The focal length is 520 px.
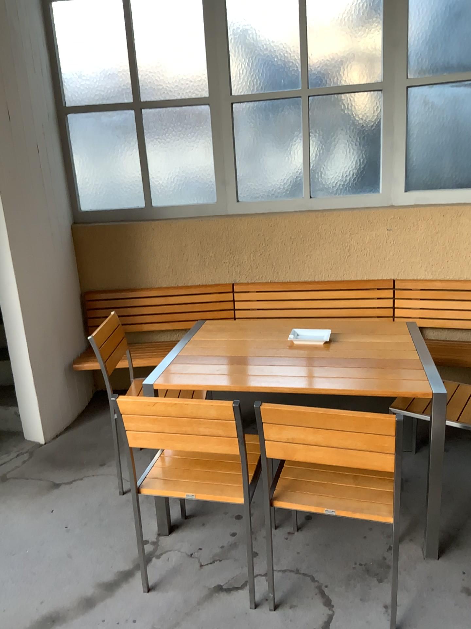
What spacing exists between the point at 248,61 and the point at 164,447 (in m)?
2.70

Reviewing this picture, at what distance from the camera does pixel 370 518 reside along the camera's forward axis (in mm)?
1746

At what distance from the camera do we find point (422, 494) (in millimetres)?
2293

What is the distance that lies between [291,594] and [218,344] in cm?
115

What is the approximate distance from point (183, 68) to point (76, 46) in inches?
28.8

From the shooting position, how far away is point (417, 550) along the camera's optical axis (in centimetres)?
216

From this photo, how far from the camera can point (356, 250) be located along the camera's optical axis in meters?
3.51

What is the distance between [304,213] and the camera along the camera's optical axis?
3.56 meters

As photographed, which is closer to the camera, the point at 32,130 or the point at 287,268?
the point at 32,130

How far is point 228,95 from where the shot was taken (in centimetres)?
353

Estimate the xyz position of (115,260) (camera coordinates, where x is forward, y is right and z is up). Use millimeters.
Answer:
(3697, -840, 332)

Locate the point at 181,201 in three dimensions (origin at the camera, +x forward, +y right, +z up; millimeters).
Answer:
(3773, -381, 763)

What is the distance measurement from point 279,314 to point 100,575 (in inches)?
78.1

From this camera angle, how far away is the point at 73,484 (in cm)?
279

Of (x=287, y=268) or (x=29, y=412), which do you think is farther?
(x=287, y=268)

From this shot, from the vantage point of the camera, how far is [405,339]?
249cm

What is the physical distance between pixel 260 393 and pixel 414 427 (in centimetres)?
67

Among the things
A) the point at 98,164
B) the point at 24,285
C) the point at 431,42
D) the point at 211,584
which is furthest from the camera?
the point at 98,164

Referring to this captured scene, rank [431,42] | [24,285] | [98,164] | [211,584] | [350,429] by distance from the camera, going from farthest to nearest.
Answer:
[98,164], [431,42], [24,285], [211,584], [350,429]

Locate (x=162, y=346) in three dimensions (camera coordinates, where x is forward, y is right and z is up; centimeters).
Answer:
(364, -50, -27)

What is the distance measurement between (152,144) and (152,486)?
2.49 m

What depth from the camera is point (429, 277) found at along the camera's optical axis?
3.40 metres

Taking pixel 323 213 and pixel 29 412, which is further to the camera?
pixel 323 213
